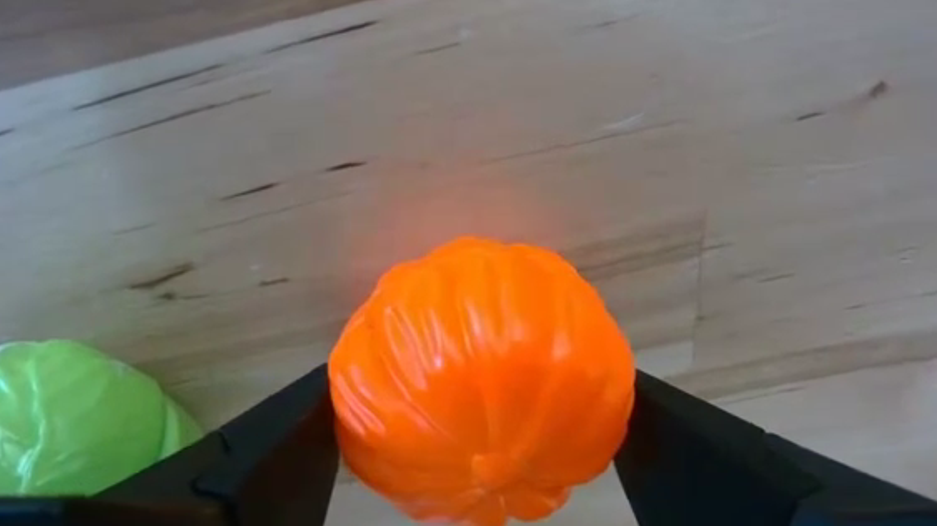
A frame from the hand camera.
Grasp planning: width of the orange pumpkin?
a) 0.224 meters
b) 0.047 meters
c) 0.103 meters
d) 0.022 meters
b
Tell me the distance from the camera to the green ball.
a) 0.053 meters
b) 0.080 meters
b
